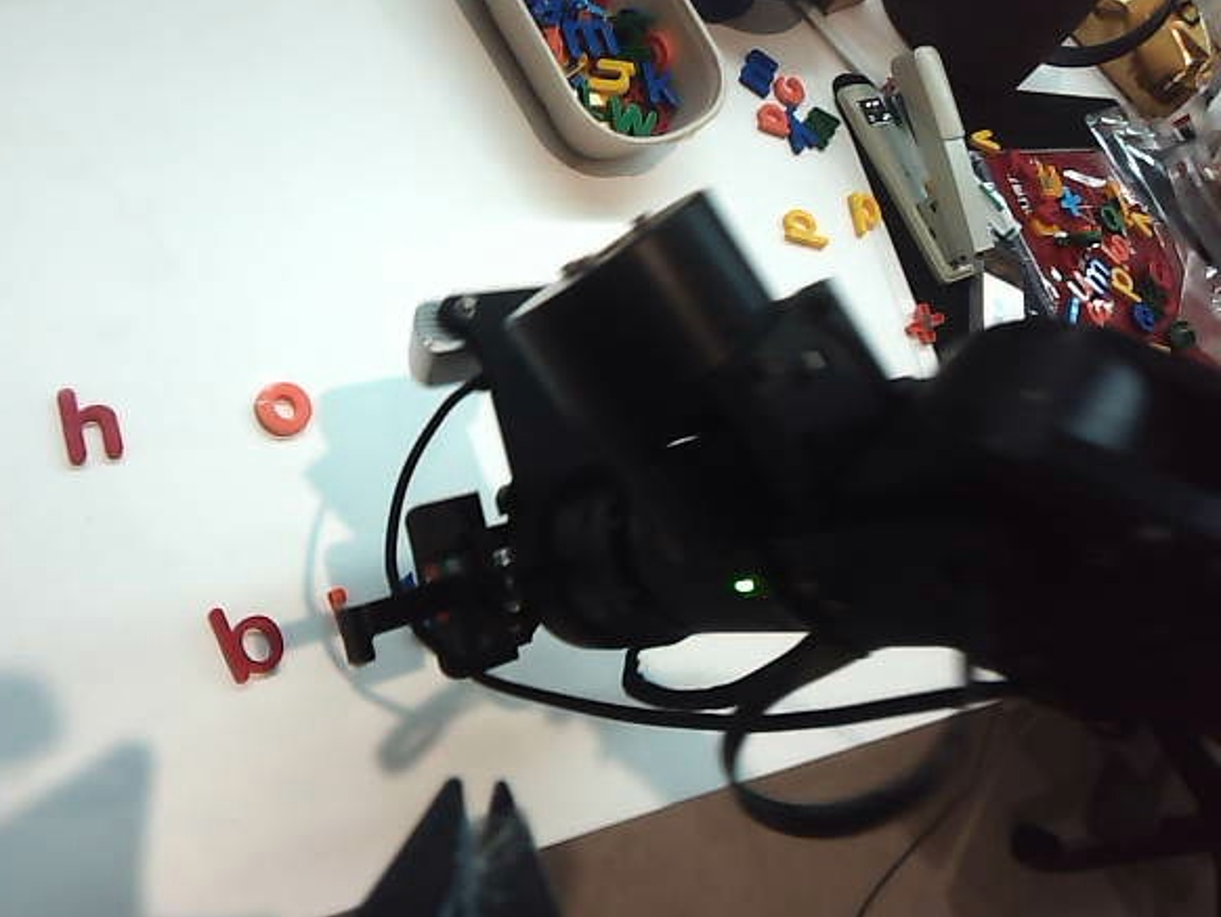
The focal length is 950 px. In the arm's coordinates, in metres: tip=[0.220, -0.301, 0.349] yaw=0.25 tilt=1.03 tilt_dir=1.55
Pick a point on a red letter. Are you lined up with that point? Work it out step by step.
Red letter: at (244, 664)
Where the gripper would land if lowered vertically: (181, 886)
Offset right in the image ≈ 0.008 m
Offset up in the image ≈ 0.081 m
Image right, in the arm's axes = (cos(yaw), sin(yaw)) = (cos(0.25), sin(0.25)) = (0.969, 0.247)
Image up, in the arm's axes = (-sin(yaw), cos(yaw)) = (-0.247, 0.969)
Move = offset right · image right + offset up · image up = 0.008 · (0.969, 0.247) + 0.081 · (-0.247, 0.969) = (-0.012, 0.080) m
Target = tip + move = (0.220, -0.301) + (-0.012, 0.080) = (0.208, -0.221) m
Length of the move = √((-0.012)² + 0.080²) = 0.081 m
Lined up (within 0.02 m)? 0.081 ≥ 0.02, so no
